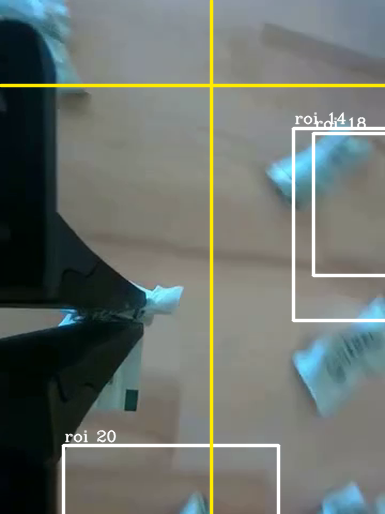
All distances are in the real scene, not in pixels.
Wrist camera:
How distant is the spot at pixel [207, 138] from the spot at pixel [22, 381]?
14.0 centimeters
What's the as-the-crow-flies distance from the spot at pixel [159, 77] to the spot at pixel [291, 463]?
19.2 centimeters
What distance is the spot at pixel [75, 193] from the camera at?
15.1 centimeters
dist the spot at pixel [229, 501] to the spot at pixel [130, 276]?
11.4 centimeters
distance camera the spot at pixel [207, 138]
16.7 centimeters
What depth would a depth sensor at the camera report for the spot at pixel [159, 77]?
16.4 centimeters
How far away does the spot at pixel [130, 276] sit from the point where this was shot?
15.3 centimeters
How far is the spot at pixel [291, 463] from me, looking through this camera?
16.0 centimeters
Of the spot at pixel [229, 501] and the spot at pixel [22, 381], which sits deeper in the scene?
the spot at pixel [229, 501]
